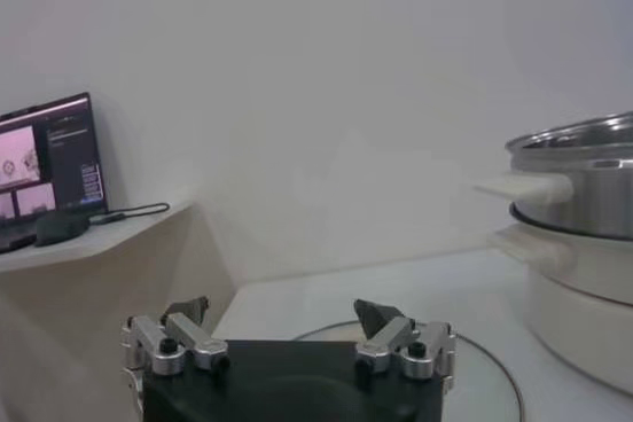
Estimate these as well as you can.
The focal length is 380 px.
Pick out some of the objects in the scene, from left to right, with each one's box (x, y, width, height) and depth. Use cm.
1. black computer mouse: [34, 211, 55, 36], 53.6 cm
2. black cable: [91, 202, 80, 24], 64.9 cm
3. white steamer pot: [489, 222, 144, 82], 31.3 cm
4. white steamer pot: [526, 271, 107, 122], 33.5 cm

